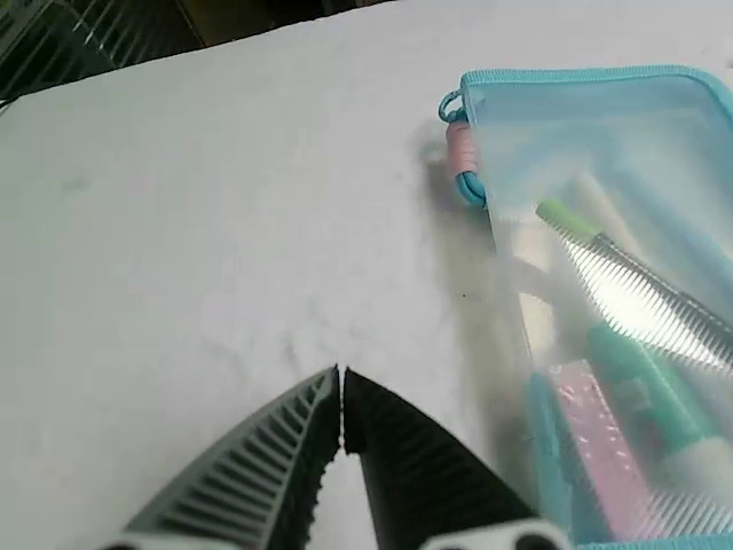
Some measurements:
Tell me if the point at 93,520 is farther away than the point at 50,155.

no

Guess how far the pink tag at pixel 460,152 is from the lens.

about 0.241 m

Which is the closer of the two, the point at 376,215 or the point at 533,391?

the point at 533,391

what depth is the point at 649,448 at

about 0.170 m

